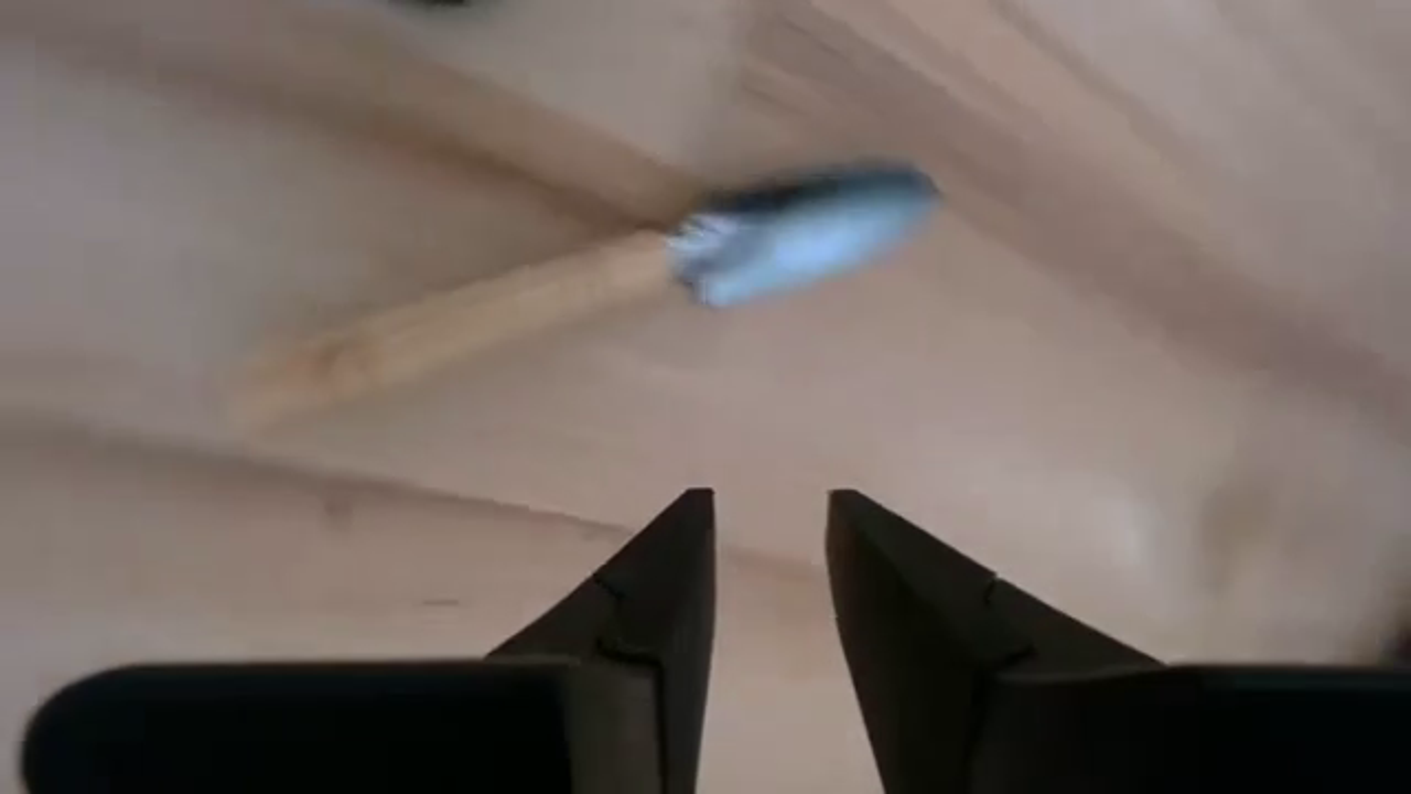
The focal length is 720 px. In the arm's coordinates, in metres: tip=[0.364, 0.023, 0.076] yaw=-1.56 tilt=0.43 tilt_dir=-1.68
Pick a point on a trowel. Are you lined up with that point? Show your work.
Trowel: pixel (596, 276)
Where the gripper would land: (611, 360)
Gap right in the image ≈ -0.007 m
Gap up in the image ≈ 0.025 m
Image right, in the arm's axes = (cos(yaw), sin(yaw)) = (cos(-1.56), sin(-1.56)) = (0.011, -1.000)
Image up, in the arm's axes = (-sin(yaw), cos(yaw)) = (1.000, 0.011)
Move = gap right * image right + gap up * image up = -0.007 * (0.011, -1.000) + 0.025 * (1.000, 0.011) = (0.025, 0.007) m
Goal = tip + move = (0.364, 0.023) + (0.025, 0.007) = (0.389, 0.030) m
Distance to move = sqrt(0.025^2 + 0.007^2) = 0.026 m
Lined up (within 0.02 m)? 0.026 >= 0.02, so no
